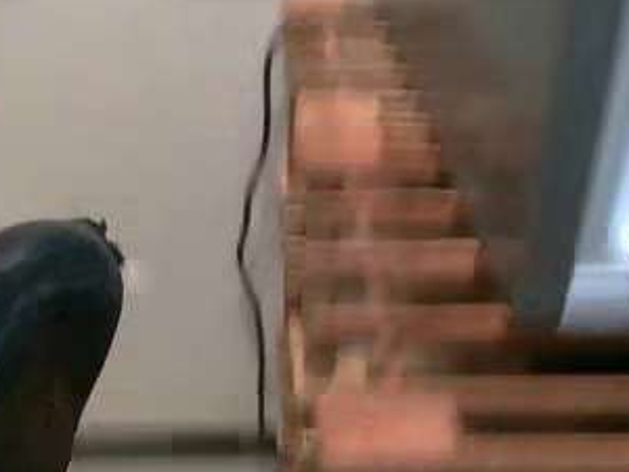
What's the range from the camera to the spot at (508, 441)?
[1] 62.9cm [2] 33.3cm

[2] 33.3cm

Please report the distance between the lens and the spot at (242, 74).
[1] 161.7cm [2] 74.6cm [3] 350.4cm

[2] 74.6cm

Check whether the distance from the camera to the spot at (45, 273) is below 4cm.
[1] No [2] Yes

[1] No

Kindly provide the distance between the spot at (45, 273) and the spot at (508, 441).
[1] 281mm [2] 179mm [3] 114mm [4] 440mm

[1] 281mm

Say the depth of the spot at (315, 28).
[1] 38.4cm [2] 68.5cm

[2] 68.5cm

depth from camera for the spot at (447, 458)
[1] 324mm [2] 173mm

[1] 324mm

